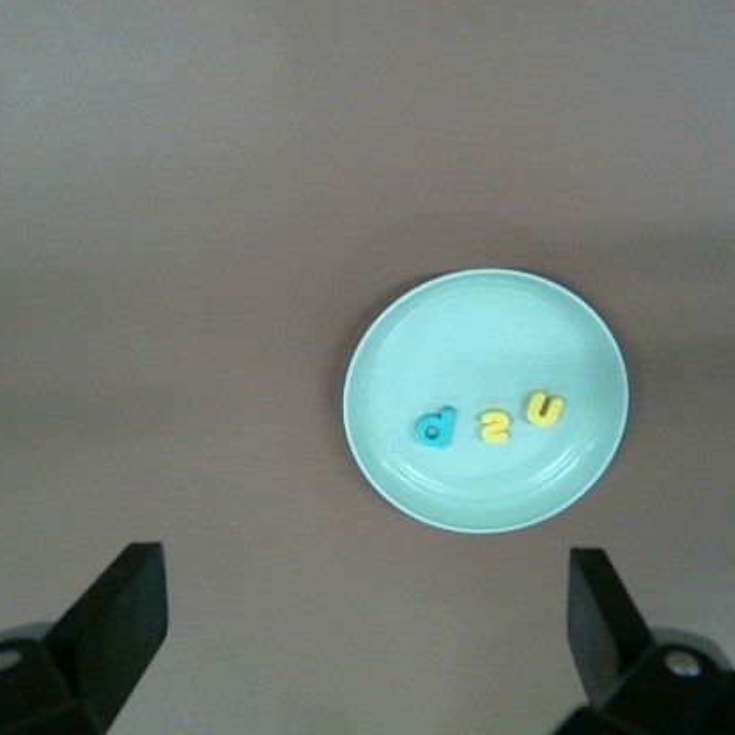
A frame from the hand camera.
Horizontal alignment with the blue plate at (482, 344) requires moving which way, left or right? right
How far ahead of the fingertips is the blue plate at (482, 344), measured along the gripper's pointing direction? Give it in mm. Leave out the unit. 322
